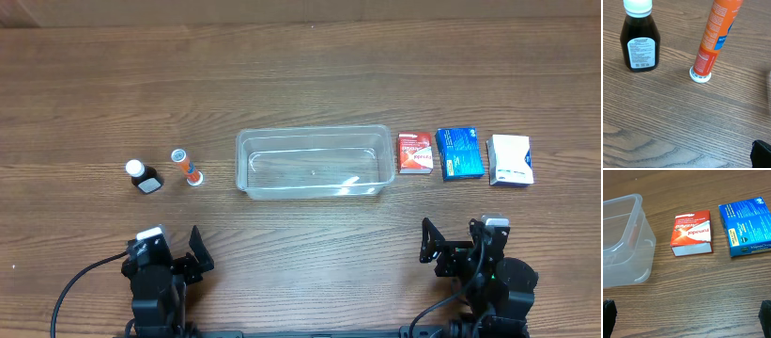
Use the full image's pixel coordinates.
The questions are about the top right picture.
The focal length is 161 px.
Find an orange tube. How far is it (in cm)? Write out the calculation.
Pixel: (714, 36)
Endpoints: (703, 34), (723, 42)
Span in the image = sqrt((723 - 703)**2 + (42 - 34)**2) = 22 px
Actual span ~ 2.6 cm
Distance from the camera = focal length * actual span / span in the image = 161 * 2.6 / 22 = 19.0 cm
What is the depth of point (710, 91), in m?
0.241
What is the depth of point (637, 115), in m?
0.207
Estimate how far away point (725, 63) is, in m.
0.277
